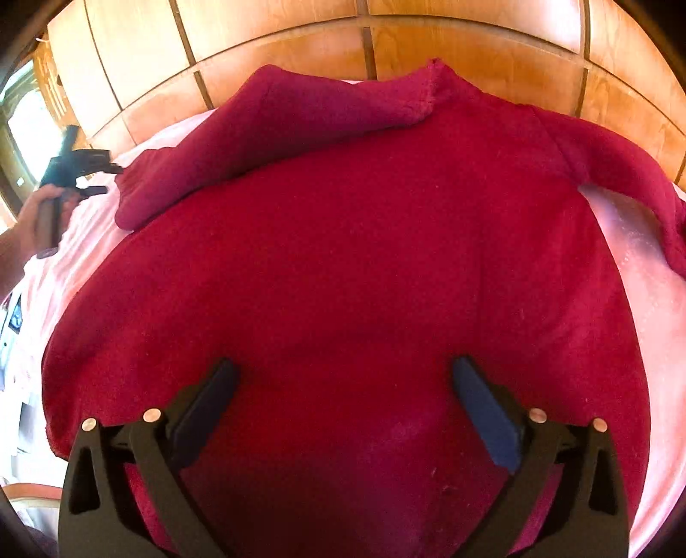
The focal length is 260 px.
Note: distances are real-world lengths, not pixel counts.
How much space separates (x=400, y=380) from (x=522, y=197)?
141 millimetres

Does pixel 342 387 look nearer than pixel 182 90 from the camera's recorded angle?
Yes

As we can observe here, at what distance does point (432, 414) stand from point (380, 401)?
21 mm

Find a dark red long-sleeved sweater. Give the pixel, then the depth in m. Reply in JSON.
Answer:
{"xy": [365, 258], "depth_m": 0.130}

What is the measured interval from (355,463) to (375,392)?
29mm

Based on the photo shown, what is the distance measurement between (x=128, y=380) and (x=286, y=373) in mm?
102

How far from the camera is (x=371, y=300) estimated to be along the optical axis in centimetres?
11.9

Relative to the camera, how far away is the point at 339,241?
0.136 metres

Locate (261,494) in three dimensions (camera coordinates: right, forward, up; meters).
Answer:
(-0.031, 0.076, -0.080)

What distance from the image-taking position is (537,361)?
9.6 centimetres

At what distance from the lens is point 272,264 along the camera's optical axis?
134 millimetres

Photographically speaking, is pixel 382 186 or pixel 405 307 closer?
pixel 405 307

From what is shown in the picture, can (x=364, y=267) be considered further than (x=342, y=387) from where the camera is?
Yes

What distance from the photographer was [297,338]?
0.375ft

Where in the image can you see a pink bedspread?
[643, 301]

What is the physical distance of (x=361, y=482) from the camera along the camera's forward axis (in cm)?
7.9

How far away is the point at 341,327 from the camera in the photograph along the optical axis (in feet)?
0.376

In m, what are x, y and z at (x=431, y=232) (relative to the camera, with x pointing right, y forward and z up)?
(0.047, 0.133, 0.029)

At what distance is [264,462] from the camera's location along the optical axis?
84mm
